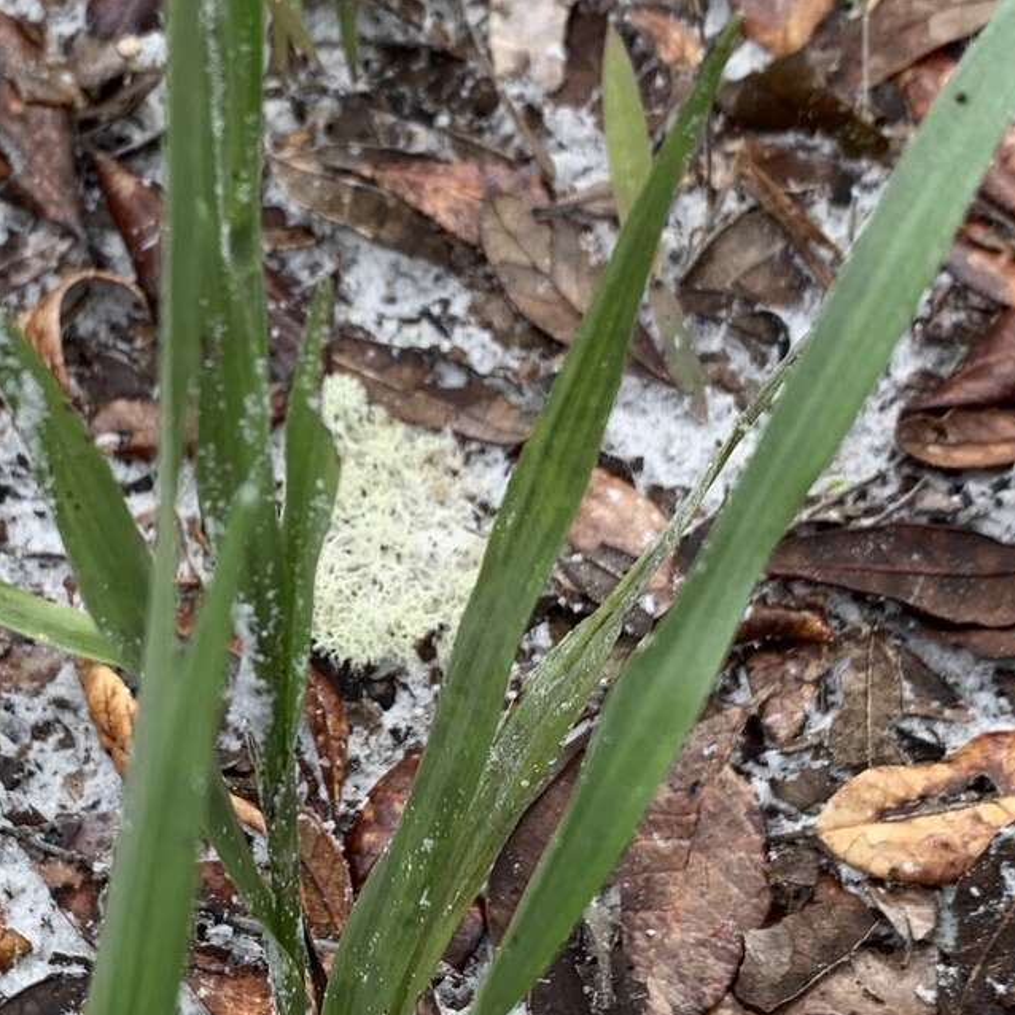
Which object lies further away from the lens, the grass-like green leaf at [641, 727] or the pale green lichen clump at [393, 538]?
Farther: the pale green lichen clump
